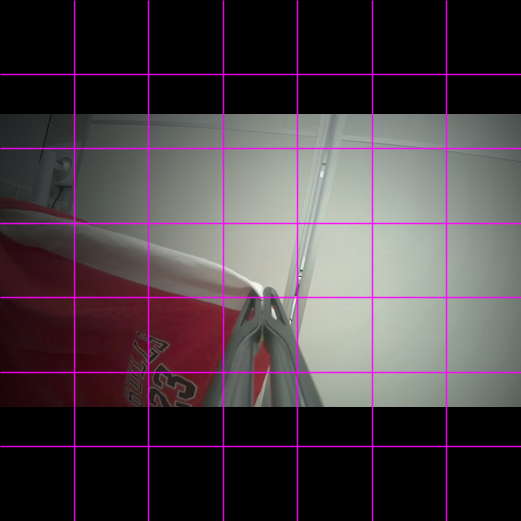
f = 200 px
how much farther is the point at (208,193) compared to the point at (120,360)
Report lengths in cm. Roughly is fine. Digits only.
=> 60
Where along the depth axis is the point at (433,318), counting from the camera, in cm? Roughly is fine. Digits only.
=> 59
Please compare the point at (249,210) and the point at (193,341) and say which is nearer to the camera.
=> point at (193,341)
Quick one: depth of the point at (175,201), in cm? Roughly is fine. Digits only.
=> 76
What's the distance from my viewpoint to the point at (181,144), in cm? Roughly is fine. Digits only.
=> 76
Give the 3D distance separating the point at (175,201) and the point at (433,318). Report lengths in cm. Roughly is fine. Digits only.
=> 96
